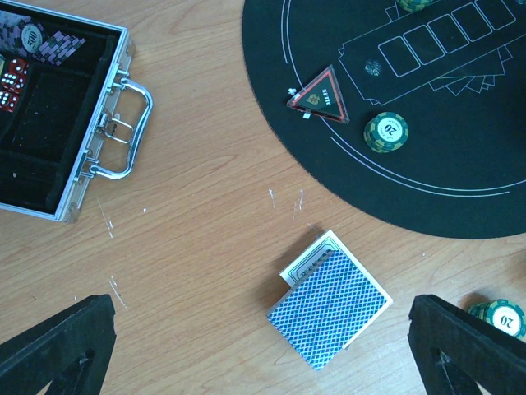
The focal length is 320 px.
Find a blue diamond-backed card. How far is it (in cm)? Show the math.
Location: (337, 299)
Endpoints: (301, 279), (356, 336)
Apparent size = √((356 − 301)² + (336 − 279)²) = 79 px
Actual size ≈ 6.8 cm
Depth = focal length × actual size ÷ apparent size = 320 × 6.8 ÷ 79 = 27.5 cm
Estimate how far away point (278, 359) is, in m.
0.302
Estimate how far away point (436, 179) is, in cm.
34.3
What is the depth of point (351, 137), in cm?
34.8
